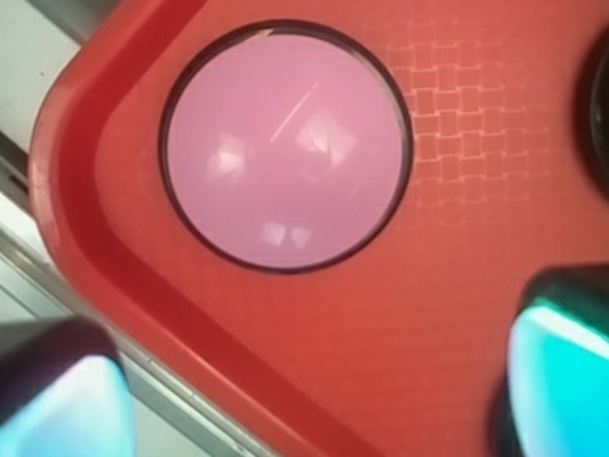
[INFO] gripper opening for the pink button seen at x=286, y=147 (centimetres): 7.4
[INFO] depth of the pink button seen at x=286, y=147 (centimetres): 15.1
